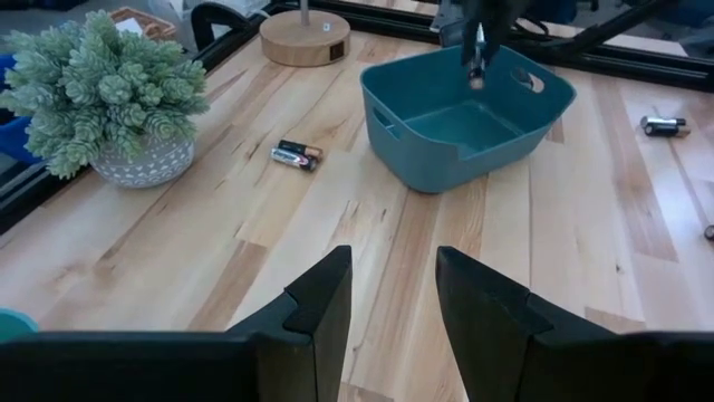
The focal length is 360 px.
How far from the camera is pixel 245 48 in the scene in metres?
0.56

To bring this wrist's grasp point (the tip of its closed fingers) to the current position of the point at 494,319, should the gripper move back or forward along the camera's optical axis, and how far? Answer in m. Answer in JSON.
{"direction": "back", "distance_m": 0.041}

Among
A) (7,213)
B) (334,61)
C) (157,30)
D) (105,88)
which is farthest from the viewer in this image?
(157,30)

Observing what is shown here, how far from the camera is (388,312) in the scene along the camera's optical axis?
0.28m

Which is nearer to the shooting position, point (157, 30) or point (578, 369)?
point (578, 369)

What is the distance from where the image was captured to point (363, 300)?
0.931 ft

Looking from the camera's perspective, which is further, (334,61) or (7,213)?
(334,61)

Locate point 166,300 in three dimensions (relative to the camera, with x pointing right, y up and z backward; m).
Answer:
(-0.149, -0.074, -0.276)

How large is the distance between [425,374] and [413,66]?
315 mm

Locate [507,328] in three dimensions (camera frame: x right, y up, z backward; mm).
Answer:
(26, -22, -64)

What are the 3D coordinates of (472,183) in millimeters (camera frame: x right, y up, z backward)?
(118, 22, -380)

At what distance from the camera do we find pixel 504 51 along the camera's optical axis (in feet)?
1.39

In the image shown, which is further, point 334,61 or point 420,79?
point 334,61

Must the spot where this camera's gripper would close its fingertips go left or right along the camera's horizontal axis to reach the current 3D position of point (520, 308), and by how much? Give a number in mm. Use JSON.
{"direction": "right", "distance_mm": 20}

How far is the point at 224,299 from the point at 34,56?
0.23 m

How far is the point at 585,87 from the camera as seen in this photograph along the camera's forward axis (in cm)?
52.8

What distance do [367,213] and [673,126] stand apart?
40.9 cm

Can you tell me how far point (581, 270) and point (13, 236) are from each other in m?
0.49

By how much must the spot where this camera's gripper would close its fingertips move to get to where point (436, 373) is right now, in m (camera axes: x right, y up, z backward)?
(0.043, -0.098, -0.139)

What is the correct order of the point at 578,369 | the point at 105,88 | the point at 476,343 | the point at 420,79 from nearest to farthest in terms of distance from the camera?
the point at 578,369 < the point at 476,343 < the point at 105,88 < the point at 420,79

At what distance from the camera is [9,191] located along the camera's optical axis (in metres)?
0.32

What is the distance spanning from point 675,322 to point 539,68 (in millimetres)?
273

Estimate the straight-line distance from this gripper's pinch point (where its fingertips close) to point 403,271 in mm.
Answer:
200

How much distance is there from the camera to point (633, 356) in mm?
38

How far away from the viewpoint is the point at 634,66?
0.55m

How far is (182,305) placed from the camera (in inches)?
10.78

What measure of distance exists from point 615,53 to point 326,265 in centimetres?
68.4
